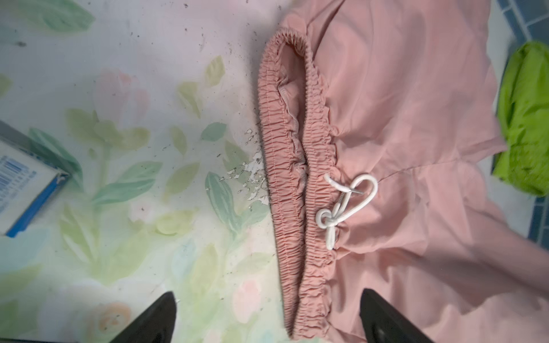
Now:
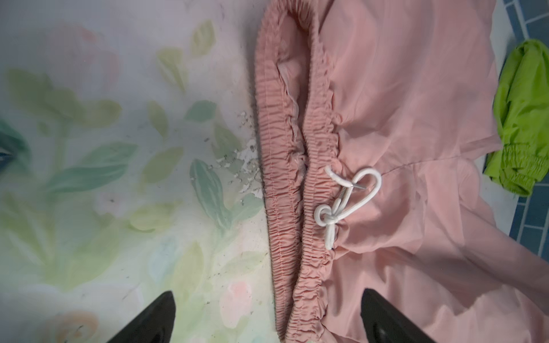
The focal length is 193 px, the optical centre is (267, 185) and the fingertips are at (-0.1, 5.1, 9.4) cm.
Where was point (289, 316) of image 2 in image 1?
[296, 313]
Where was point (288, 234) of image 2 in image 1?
[293, 237]
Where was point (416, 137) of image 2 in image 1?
[415, 142]
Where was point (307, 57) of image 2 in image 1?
[304, 80]
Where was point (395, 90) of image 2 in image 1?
[389, 101]
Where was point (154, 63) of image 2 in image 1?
[175, 95]
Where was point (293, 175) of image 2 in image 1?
[295, 183]
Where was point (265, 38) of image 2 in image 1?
[266, 68]
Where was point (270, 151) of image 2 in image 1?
[274, 163]
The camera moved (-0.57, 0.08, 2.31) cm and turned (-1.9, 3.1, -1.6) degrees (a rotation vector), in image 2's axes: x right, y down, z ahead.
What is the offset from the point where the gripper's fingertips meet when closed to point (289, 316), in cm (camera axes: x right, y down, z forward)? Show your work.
In image 1: (296, 313)
Lens distortion: small
Without the rotation = (296, 313) rotated by (1.9, -3.1, 1.6) degrees = (282, 304)
Shift in y = 304 - 316 = -12 px
Pixels from centre = 304 - 185 = 119 px
Depth = (focal length * move down - pixels from centre * move ahead) / shift = (193 * 0.08 - 119 * 2.31) / (-12) = (15.44 - 274.89) / (-12) = -259.45 / (-12) = 21.6 cm
Right of the camera: about 2.5 cm
Down from the camera: about 13.6 cm
From the fingertips = (right, down, depth) - fingertips = (2.5, 13.6, 21.6) - (-0.1, 5.1, 9.4) = (2.6, 8.5, 12.2) cm
Between the fingers? no
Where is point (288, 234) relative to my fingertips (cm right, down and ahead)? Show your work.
In image 1: (293, 237)
Lens distortion: small
Without the rotation = (293, 237) rotated by (1.9, -3.1, 1.6) degrees = (281, 230)
Shift in x = 281 - 288 = -7 px, too small to triangulate
Estimated depth: about 19.7 cm
Right of the camera: about 2.2 cm
Down from the camera: about 4.7 cm
From the fingertips = (right, down, depth) - fingertips = (2.2, 4.7, 19.7) - (-0.1, 5.1, 9.4) = (2.3, -0.4, 10.3) cm
Between the fingers? no
